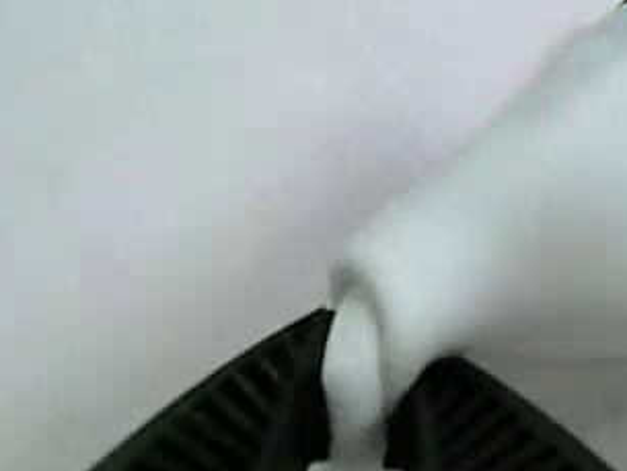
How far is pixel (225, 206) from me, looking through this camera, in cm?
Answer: Its depth is about 28.5 cm.
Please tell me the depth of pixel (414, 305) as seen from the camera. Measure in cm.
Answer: Pixel (414, 305) sits about 12.3 cm away.
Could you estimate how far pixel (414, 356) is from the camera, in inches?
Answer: The camera is 4.8 in from pixel (414, 356).
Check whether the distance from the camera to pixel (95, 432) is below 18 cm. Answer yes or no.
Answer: no
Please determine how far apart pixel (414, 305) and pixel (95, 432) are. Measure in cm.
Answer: I get 15.4 cm.
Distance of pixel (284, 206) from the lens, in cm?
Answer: It's roughly 28.4 cm from the lens.
